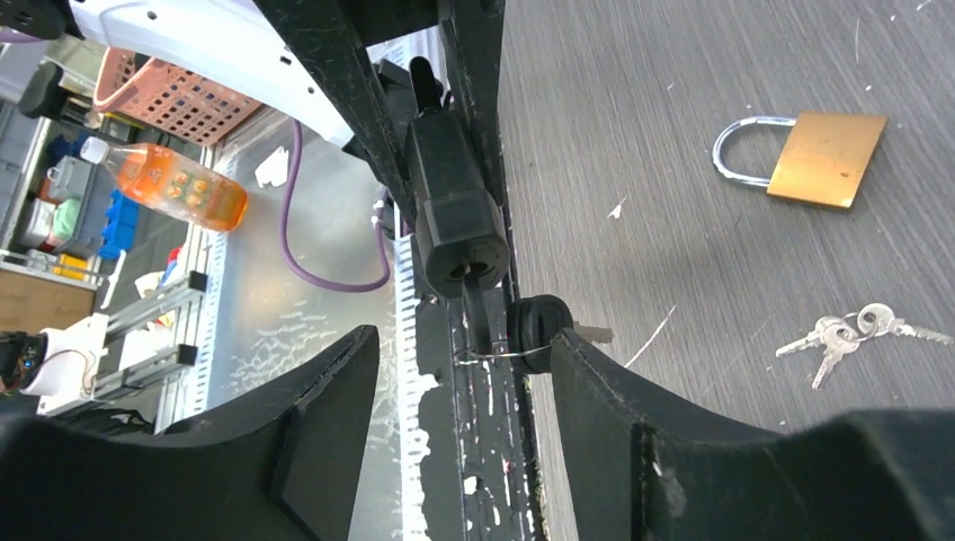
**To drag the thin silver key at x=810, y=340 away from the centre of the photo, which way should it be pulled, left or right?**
Right

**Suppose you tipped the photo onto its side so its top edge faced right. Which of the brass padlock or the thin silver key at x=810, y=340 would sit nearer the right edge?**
The brass padlock

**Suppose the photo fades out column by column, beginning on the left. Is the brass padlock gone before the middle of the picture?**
No

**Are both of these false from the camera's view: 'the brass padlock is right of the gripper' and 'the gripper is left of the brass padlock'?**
No

